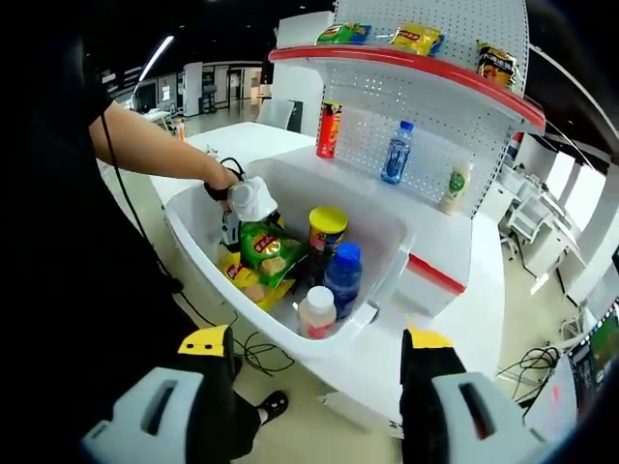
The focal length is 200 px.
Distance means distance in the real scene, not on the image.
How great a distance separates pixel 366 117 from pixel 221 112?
23.313ft

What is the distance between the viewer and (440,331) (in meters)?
0.417

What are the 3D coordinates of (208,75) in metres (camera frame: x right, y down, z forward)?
(-3.701, -5.263, 4.572)

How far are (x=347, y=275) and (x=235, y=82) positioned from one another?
783.3cm

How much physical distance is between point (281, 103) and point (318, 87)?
1.251 m

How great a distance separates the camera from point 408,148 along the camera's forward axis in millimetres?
537

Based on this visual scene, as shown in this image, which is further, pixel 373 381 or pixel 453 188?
pixel 453 188

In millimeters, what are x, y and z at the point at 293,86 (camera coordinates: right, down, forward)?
(-402, -2341, 2649)

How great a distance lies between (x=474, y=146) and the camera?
1.477ft

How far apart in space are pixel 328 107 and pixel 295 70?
2866 mm

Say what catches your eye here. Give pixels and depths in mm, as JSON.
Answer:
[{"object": "red-edged counter", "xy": [435, 97], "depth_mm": 453}]

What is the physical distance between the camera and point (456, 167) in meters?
0.462

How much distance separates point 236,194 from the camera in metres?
0.312

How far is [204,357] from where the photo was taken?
67 millimetres

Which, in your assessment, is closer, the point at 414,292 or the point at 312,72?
the point at 414,292

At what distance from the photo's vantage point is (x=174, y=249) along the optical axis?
142.7 cm

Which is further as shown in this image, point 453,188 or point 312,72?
point 312,72

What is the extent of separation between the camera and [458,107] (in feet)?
1.385
